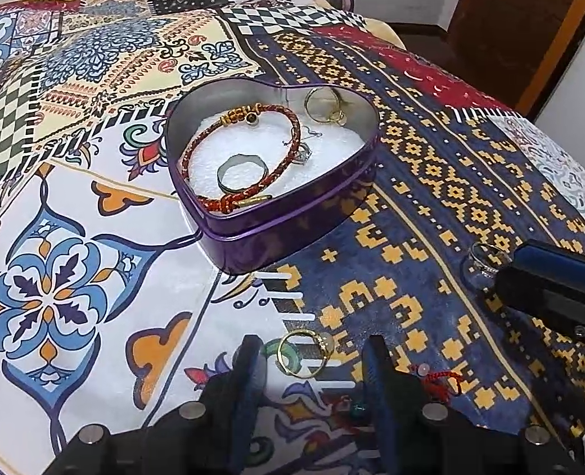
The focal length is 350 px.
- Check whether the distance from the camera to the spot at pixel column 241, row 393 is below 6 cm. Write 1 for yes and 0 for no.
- 0
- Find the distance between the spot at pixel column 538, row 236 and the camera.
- 14.6 cm.
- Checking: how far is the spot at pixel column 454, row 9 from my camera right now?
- 156.4 cm.
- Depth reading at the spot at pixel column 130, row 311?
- 12.8 cm.
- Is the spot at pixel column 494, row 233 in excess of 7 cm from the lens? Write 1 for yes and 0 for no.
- 1
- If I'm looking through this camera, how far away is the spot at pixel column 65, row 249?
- 14.3 cm.
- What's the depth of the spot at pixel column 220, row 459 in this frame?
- 6.3 cm.
